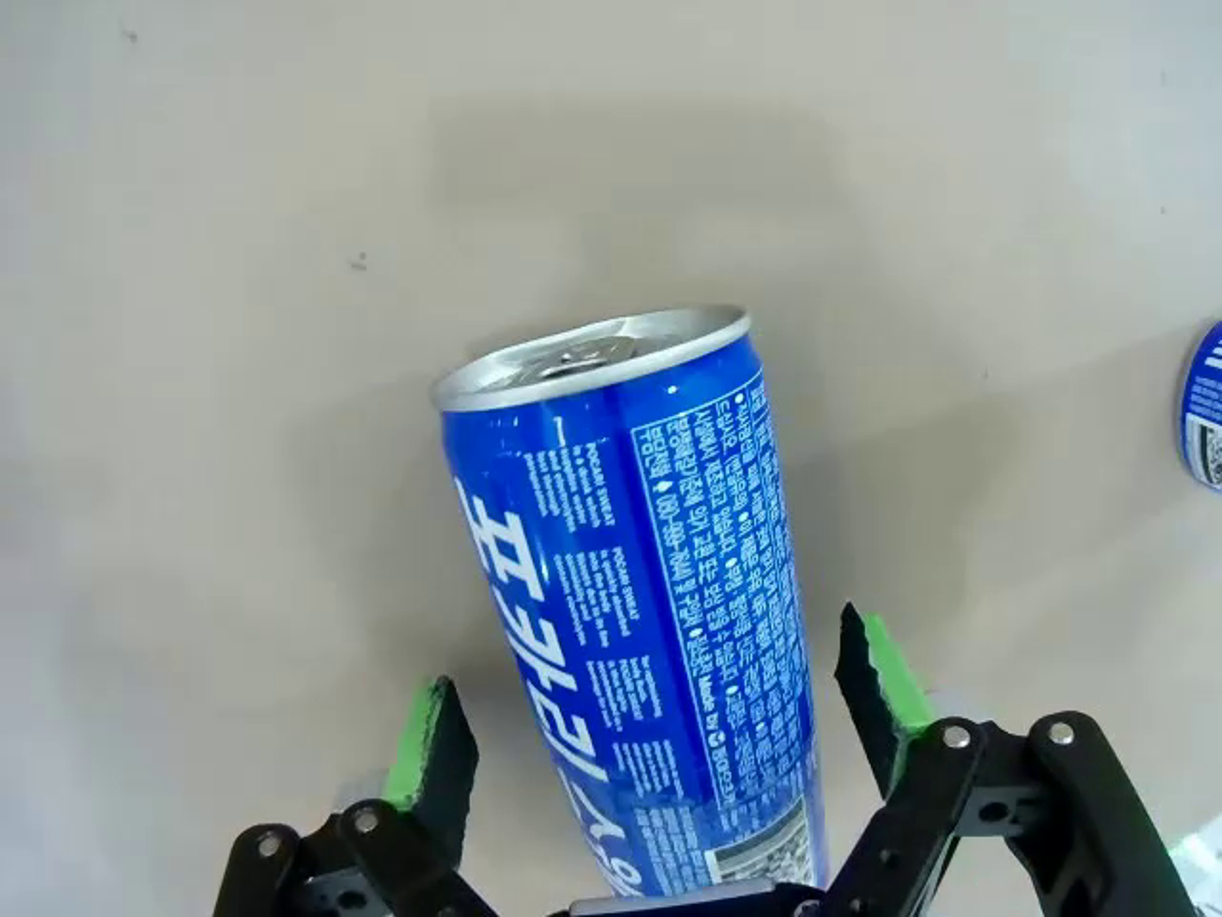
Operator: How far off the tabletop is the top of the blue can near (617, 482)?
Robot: ~5.1 centimeters
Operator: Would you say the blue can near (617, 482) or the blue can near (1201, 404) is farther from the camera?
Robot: the blue can near (1201, 404)
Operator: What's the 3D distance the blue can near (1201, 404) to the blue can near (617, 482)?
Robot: ~16.4 centimeters
